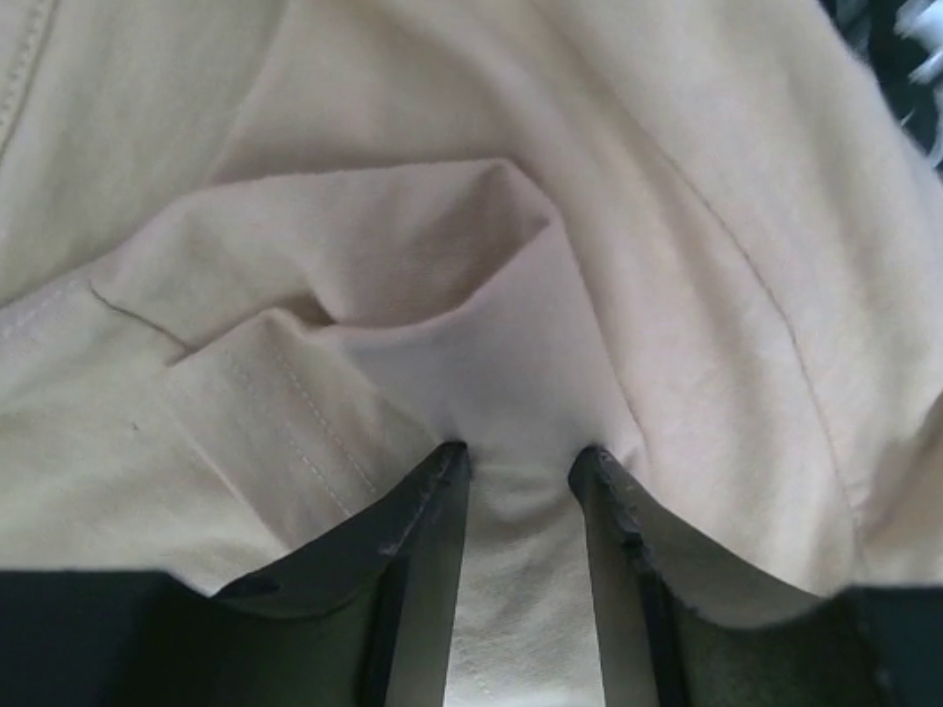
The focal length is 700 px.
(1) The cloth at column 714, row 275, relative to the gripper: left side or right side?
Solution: The answer is right.
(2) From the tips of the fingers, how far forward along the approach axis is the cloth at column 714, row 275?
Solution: I'd say 27 millimeters.
